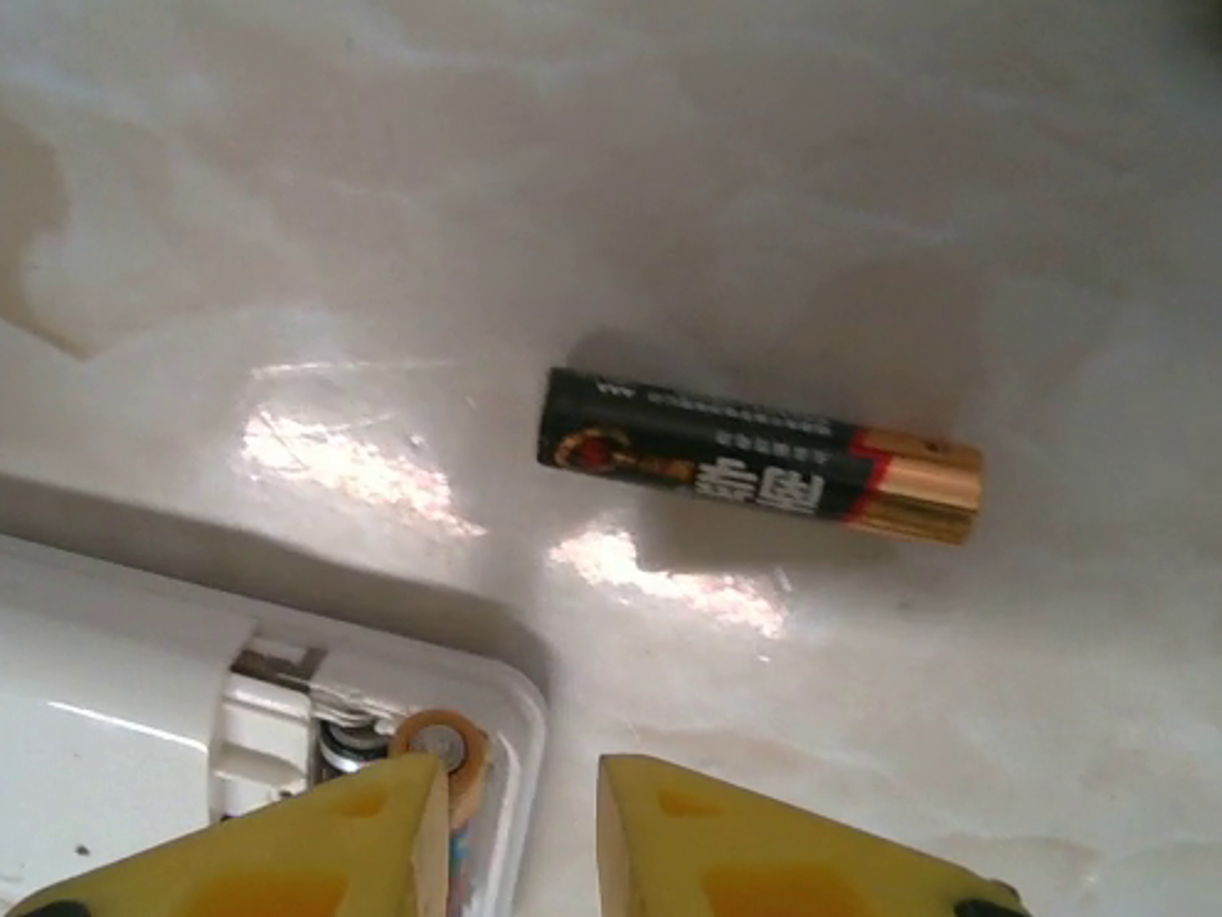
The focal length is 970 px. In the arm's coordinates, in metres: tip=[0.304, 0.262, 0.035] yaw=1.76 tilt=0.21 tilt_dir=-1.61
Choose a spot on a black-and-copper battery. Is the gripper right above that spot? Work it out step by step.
Black-and-copper battery: pixel (661, 437)
Spot straight below the gripper: (567, 642)
Gap right in the image: about 0.010 m
Gap up in the image: about 0.033 m
Image right, in the arm's axes = (cos(yaw), sin(yaw)) = (cos(1.76), sin(1.76)) = (-0.188, 0.982)
Image up, in the arm's axes = (-sin(yaw), cos(yaw)) = (-0.982, -0.188)
Move = gap right * image right + gap up * image up = 0.010 * (-0.188, 0.982) + 0.033 * (-0.982, -0.188) = (-0.034, 0.004) m
Goal = tip + move = (0.304, 0.262) + (-0.034, 0.004) = (0.270, 0.266) m
Length of the move = sqrt((-0.034)^2 + 0.004^2) = 0.034 m
Lined up (within 0.02 m)? 0.034 >= 0.02, so no
